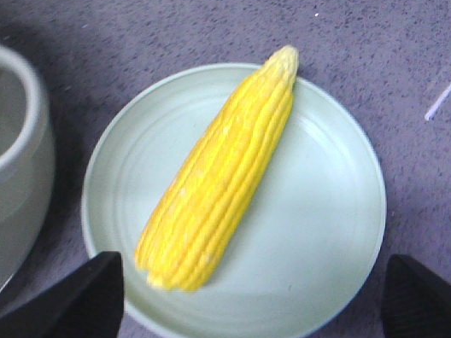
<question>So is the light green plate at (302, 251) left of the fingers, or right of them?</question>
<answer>Should be right.</answer>
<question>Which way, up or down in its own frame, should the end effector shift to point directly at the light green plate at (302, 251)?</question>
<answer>Move the gripper down.</answer>
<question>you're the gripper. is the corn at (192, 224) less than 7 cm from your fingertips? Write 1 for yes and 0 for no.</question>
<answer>0</answer>
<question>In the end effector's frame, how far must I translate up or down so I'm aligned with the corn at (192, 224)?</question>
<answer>It's 0.043 m down in the gripper's frame.</answer>
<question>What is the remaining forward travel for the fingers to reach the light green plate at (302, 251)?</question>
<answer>Still 0.150 m.</answer>
